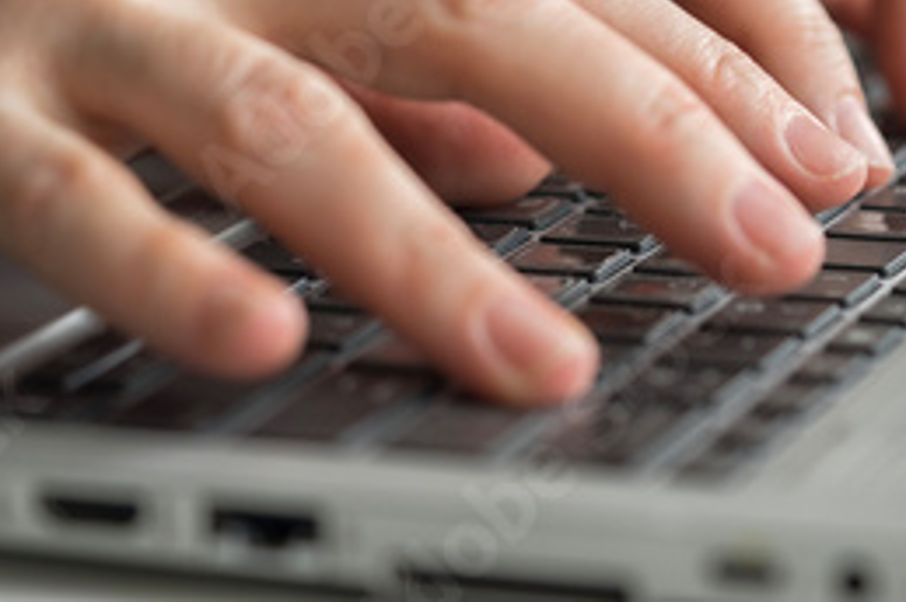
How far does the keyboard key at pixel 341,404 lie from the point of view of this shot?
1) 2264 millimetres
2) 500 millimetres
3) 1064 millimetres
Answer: 2) 500 millimetres
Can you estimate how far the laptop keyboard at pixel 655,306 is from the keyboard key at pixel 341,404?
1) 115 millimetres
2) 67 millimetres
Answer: 2) 67 millimetres
